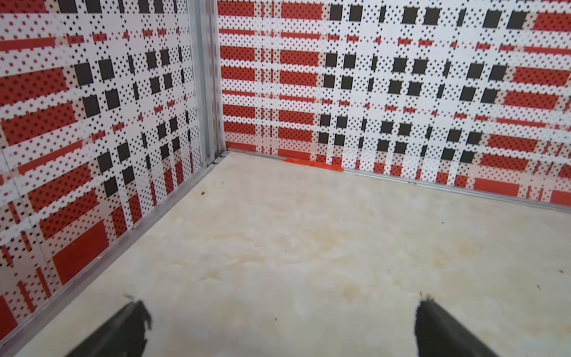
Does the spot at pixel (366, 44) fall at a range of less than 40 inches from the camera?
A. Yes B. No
A. Yes

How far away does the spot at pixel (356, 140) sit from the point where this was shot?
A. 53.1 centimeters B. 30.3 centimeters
A. 53.1 centimeters

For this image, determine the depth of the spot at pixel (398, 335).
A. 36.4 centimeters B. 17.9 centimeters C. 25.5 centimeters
C. 25.5 centimeters

